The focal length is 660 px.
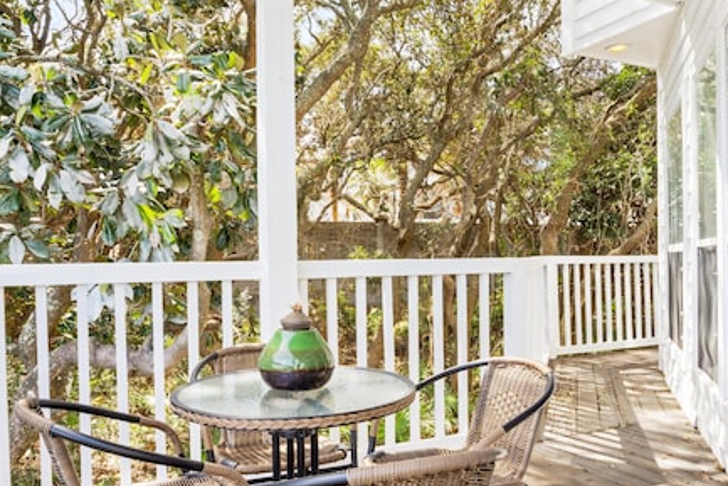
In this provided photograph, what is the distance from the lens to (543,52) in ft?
26.5

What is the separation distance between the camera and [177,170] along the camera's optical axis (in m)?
3.71

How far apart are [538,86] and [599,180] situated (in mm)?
1962

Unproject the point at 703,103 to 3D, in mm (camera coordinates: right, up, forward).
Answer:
(2056, 843, 3994)

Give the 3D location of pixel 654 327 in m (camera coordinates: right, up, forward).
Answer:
(3.33, -0.96, 7.47)

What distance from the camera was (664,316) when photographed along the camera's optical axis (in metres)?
5.82

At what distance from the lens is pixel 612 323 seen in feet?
23.8

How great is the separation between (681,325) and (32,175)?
14.7ft

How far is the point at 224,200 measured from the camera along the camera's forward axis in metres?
3.97

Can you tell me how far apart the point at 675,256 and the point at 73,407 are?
15.8ft

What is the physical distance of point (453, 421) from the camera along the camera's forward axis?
20.9 ft

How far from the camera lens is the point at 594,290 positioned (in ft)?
23.1

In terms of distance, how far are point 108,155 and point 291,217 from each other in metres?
1.43

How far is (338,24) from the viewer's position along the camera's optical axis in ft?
25.0

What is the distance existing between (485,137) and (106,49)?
14.9 feet

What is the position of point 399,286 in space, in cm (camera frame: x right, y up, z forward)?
(46, -56, 844)

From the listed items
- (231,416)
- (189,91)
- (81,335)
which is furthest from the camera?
(189,91)

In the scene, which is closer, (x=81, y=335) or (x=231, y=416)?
(x=231, y=416)

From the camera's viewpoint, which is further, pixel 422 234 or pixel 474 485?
pixel 422 234

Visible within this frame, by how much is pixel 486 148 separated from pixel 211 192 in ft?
16.6

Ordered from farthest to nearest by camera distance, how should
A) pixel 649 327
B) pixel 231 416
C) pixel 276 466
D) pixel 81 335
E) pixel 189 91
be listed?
pixel 649 327 → pixel 189 91 → pixel 81 335 → pixel 276 466 → pixel 231 416

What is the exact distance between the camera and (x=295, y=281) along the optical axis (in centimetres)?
308

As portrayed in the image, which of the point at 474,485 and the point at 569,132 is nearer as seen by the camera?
the point at 474,485
